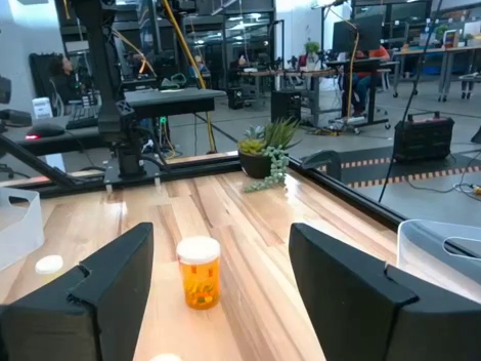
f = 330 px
How should the TCP move, along its own three axes, to reach the round white cap located at (198,249)? No need to be exact.

Move the gripper 0.01 metres left, 0.14 metres down and 0.21 metres forward.

